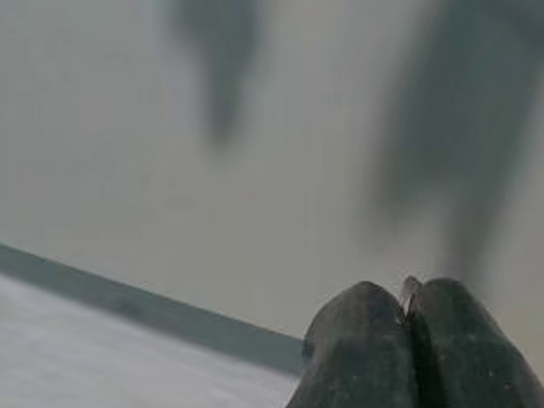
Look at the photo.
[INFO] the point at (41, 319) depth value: 206 millimetres.
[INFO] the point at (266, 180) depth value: 157 millimetres.
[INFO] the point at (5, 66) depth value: 181 millimetres.
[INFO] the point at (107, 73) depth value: 168 millimetres.
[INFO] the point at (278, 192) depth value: 156 millimetres.
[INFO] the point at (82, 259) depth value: 191 millimetres.
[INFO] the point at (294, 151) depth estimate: 152 millimetres.
